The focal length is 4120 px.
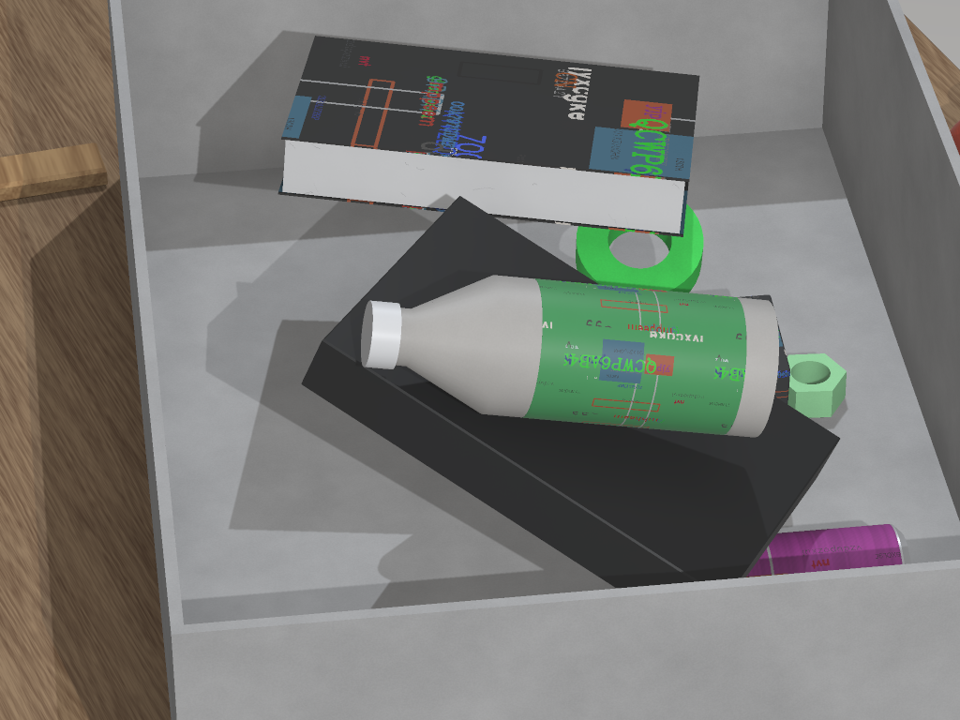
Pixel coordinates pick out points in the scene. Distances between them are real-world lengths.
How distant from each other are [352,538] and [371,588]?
4.0 centimetres

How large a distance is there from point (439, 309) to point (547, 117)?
24.5 cm

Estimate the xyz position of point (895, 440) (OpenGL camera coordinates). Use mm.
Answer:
(210, -41, -2081)

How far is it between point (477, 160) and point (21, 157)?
0.370 metres

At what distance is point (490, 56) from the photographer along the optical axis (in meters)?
2.127

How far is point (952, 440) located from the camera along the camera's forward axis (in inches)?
79.93

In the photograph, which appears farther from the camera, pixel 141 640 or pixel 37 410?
pixel 37 410

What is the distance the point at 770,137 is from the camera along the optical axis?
2.307 meters

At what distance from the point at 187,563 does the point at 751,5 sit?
1.598ft

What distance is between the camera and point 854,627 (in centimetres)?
174.6

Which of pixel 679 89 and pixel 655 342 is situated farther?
pixel 679 89

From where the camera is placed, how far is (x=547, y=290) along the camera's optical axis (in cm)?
184.7

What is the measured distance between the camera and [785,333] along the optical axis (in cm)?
215.6

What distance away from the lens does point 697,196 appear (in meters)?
2.260

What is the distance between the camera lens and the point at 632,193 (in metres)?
2.011

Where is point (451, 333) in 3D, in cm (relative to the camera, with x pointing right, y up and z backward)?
(-1.3, 1.2, -183.5)

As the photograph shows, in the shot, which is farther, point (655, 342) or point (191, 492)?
point (191, 492)
